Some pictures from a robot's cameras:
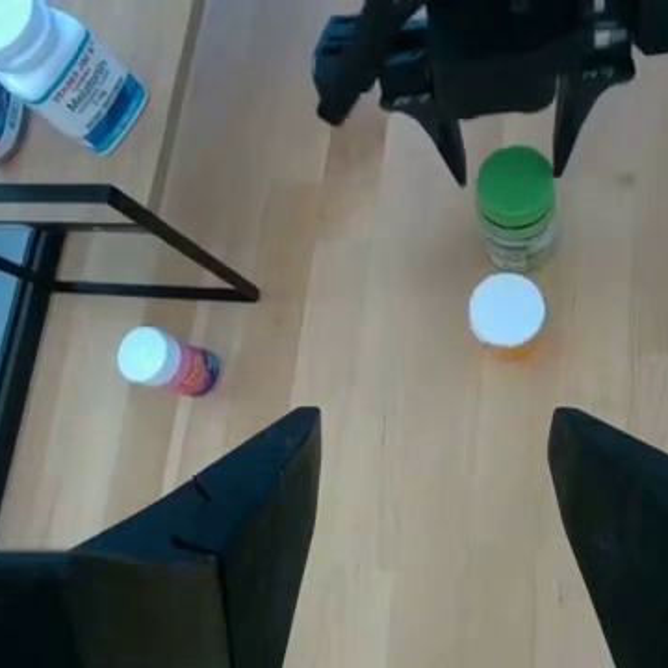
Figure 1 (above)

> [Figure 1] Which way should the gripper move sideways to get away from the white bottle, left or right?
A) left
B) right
B
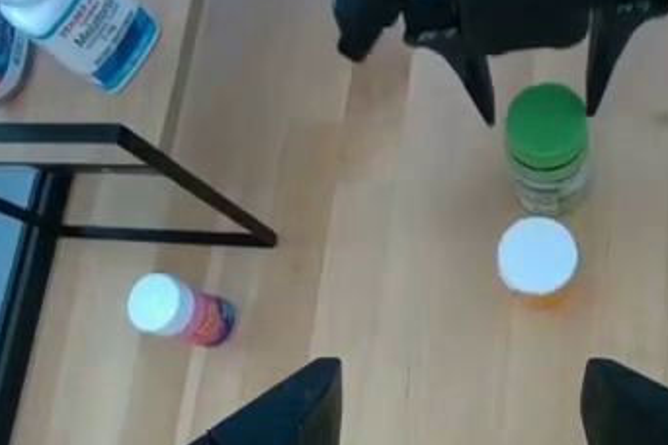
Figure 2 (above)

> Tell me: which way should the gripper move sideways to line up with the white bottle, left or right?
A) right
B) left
B
